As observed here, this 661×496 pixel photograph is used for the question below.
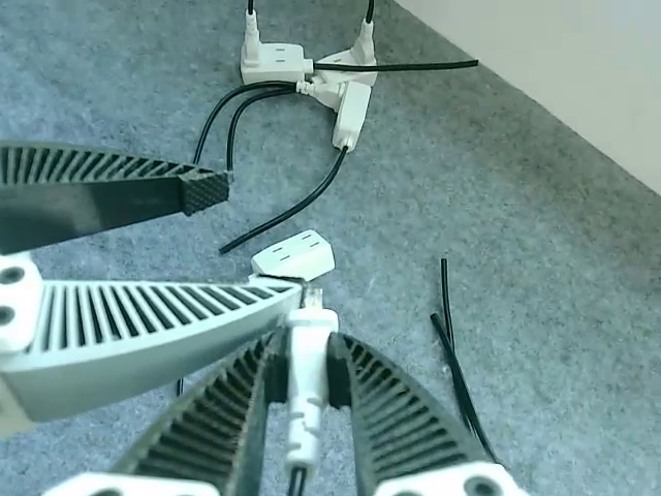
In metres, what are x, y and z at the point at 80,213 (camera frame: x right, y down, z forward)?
(-0.072, -0.010, 0.128)

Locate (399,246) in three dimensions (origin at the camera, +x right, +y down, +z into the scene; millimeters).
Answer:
(42, -2, 347)

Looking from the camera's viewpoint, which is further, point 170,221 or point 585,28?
point 585,28

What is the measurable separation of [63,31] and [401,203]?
292 millimetres

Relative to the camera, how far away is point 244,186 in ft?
1.110

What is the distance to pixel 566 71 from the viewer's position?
410mm

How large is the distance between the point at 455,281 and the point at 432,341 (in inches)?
2.04

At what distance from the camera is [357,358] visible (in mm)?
114

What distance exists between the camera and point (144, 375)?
0.347ft

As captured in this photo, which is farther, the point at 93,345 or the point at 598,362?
the point at 598,362

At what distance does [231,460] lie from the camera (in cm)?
8.2

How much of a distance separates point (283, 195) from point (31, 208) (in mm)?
228

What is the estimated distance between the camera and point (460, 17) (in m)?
0.434

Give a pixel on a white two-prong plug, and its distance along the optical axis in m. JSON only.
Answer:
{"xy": [308, 362], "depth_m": 0.119}

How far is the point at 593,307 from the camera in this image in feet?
1.195

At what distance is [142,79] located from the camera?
0.356 metres

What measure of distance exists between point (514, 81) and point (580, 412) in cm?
29.9

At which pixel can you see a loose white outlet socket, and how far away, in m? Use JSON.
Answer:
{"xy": [294, 257], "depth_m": 0.294}
